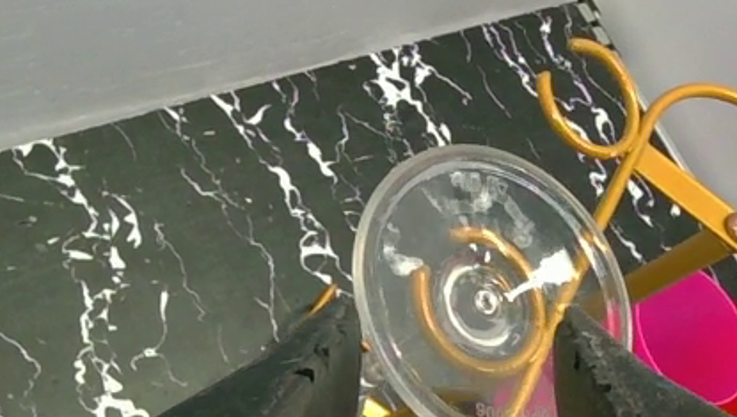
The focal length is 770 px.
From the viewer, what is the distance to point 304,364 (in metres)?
0.108

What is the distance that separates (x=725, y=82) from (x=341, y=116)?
0.383 m

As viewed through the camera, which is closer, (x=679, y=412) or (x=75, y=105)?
(x=679, y=412)

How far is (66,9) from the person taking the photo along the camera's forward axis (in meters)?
0.417

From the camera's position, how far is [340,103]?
59.2cm

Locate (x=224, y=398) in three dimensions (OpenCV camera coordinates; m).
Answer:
(-0.017, 0.023, 0.096)

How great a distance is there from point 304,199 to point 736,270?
16.47 inches

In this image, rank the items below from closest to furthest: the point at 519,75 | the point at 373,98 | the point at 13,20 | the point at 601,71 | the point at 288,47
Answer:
1. the point at 13,20
2. the point at 288,47
3. the point at 373,98
4. the point at 519,75
5. the point at 601,71

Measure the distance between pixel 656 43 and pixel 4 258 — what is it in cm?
60.7

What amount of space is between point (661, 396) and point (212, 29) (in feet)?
1.463

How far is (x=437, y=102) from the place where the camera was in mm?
630

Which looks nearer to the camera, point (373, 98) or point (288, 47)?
point (288, 47)

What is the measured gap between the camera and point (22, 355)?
44.0cm

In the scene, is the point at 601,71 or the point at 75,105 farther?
the point at 601,71

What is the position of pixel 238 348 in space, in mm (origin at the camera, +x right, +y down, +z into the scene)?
(-78, 87, 485)

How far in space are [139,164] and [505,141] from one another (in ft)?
0.958

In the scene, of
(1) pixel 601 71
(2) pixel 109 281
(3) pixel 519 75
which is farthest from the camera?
(1) pixel 601 71

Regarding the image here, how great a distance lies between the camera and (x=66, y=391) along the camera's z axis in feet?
1.446

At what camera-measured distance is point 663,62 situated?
0.749 meters

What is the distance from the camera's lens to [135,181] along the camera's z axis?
50.6 centimetres

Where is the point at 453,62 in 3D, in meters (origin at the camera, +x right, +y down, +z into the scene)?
(0.075, -0.124, 0.655)

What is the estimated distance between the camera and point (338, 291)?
0.527 m

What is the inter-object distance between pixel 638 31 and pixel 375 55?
0.308 meters
